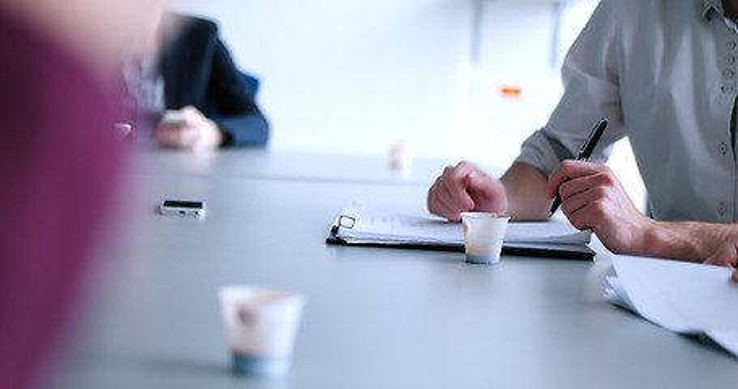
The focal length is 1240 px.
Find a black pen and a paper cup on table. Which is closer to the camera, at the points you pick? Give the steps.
Black pen: pixel (584, 154), depth ≈ 161.8 cm
Paper cup on table: pixel (261, 328), depth ≈ 90.5 cm
Comparison: 90.5 < 161.8
Closer to the camera: paper cup on table
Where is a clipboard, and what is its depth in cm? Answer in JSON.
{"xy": [450, 242], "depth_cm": 141.8}
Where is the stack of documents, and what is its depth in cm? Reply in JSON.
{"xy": [453, 234], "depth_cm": 147.8}
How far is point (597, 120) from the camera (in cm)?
185.2
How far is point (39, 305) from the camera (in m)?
0.693
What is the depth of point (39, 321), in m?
0.694
